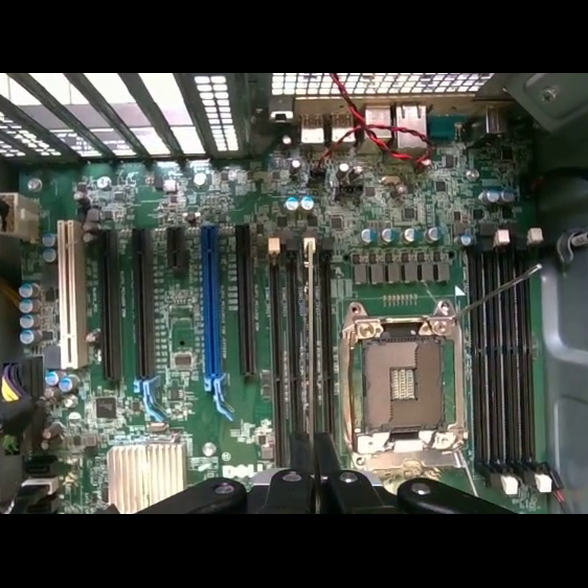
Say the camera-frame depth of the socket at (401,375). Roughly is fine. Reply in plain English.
From where the picture was taken, the socket at (401,375) is about 10 inches away.
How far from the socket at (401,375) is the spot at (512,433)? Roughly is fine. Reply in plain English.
The straight-line distance between the spot at (512,433) and the socket at (401,375) is 3 inches.
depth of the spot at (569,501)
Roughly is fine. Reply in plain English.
From the viewpoint of this photo, the spot at (569,501) is 10 inches away.
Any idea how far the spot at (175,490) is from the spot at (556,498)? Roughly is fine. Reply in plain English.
Measured in 3D, the distance from the spot at (175,490) to the spot at (556,498) is 9 inches.
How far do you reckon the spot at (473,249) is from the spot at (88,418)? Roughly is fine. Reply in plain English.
As the crow flies, the spot at (473,249) to the spot at (88,418) is 10 inches.
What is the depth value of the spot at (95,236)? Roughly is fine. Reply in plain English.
The range from the camera to the spot at (95,236) is 9 inches.
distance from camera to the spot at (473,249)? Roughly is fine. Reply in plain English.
The photo places the spot at (473,249) at a depth of 10 inches.
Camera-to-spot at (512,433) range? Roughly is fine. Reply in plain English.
The scene depth at the spot at (512,433) is 10 inches.
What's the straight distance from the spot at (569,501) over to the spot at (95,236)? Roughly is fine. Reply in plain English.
The spot at (95,236) lies at a distance from the spot at (569,501) of about 13 inches.
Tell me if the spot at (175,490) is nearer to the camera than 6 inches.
no
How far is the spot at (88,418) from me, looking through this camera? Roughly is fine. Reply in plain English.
The estimated depth of the spot at (88,418) from the camera is 10 inches.
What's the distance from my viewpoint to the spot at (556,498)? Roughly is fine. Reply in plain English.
Measured from the camera, the spot at (556,498) is 10 inches away.
